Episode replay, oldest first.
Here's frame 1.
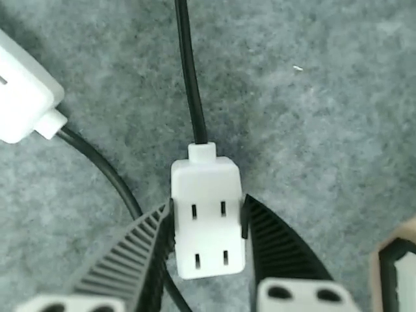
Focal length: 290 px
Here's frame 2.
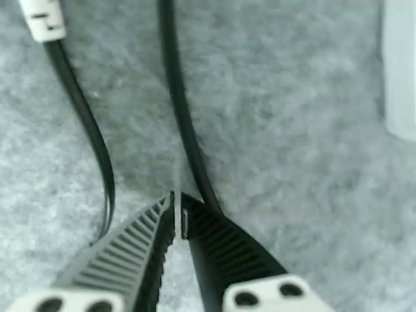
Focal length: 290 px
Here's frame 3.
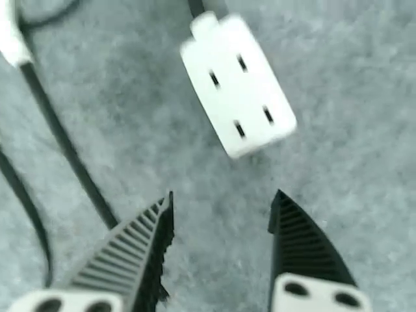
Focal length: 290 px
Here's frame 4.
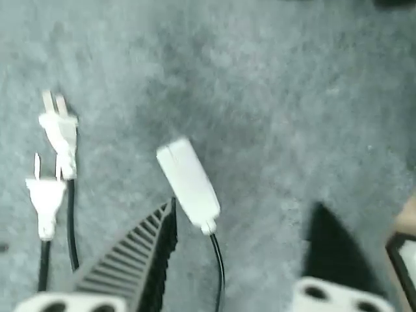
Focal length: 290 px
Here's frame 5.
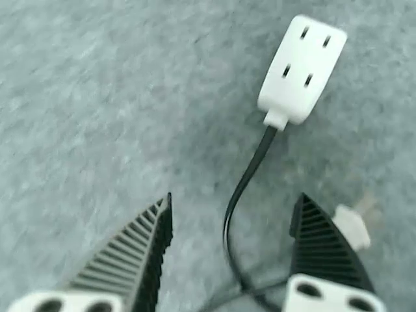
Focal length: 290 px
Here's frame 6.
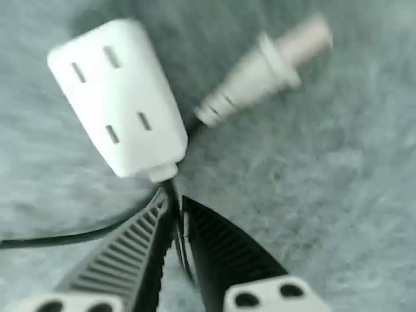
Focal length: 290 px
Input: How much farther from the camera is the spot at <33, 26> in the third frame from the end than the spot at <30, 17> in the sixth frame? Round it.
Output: 8 cm
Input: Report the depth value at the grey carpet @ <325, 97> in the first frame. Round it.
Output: 11 cm
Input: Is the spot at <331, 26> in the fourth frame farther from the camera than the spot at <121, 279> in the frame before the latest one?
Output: yes
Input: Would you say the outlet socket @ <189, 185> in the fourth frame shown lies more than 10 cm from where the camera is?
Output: yes
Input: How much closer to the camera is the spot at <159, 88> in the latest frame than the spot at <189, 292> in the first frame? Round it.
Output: 4 cm
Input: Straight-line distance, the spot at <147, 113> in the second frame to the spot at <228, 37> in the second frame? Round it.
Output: 3 cm
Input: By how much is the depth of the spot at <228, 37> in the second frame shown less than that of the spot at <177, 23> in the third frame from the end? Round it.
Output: 8 cm
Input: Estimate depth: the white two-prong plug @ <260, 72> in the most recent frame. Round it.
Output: 9 cm
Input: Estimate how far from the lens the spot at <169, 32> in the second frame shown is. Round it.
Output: 8 cm
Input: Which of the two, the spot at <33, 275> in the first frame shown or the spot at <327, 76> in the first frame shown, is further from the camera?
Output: the spot at <33, 275> in the first frame shown
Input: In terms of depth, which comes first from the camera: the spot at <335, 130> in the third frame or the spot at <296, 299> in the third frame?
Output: the spot at <296, 299> in the third frame
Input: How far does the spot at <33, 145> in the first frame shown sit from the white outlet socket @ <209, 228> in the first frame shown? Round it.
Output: 7 cm
